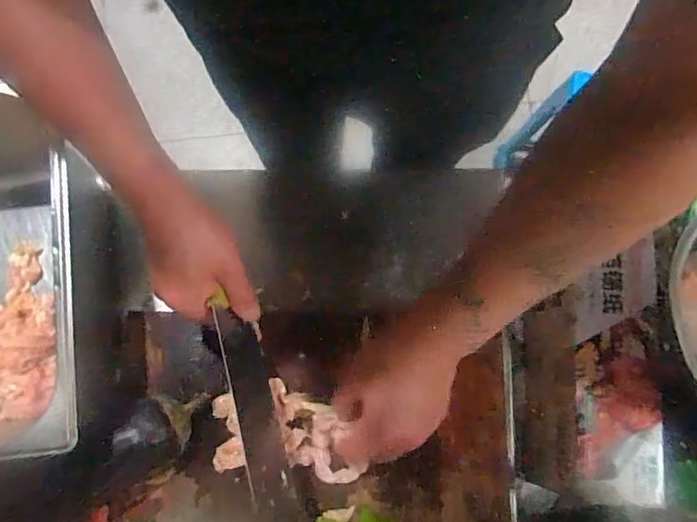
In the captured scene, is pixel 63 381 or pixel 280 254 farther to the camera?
pixel 280 254

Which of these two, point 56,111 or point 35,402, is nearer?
point 56,111

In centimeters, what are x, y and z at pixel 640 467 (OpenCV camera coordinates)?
(25.6, 18.2, 44.2)

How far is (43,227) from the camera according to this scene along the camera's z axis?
22.16 inches

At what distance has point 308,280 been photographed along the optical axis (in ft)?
1.586

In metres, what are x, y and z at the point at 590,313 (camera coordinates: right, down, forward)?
(0.222, 0.049, 0.470)

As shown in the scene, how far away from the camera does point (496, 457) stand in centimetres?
47.3

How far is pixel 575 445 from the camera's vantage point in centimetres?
45.3

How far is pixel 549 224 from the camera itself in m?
0.348

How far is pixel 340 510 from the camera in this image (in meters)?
0.460

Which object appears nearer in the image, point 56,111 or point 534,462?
point 56,111

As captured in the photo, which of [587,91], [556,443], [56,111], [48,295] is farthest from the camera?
[48,295]

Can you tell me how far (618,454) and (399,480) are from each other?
19.6cm

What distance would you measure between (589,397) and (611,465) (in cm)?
6.0

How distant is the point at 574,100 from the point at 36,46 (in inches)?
13.66

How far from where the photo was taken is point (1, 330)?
0.505m

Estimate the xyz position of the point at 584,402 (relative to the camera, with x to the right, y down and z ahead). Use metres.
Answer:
(0.214, 0.129, 0.459)

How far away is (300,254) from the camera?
0.486 m

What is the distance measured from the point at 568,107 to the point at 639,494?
337mm

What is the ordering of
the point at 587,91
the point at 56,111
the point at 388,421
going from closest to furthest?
1. the point at 587,91
2. the point at 56,111
3. the point at 388,421

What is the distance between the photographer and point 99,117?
364 mm

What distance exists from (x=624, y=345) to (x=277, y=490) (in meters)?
0.348

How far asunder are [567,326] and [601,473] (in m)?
0.132
